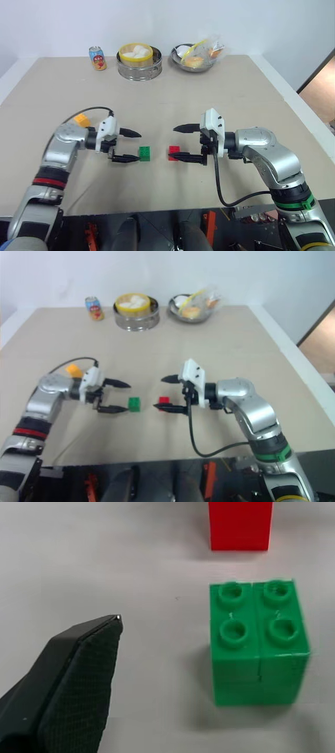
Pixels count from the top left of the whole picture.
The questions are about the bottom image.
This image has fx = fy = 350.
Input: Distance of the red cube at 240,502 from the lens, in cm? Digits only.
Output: 16.0
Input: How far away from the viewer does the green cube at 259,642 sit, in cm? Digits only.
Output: 10.7
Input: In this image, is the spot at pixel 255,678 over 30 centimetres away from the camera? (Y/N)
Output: N.
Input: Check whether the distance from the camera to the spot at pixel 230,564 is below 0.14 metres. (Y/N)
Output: N.
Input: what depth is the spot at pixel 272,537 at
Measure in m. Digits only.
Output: 0.183
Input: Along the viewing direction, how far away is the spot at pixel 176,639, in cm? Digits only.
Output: 14.6
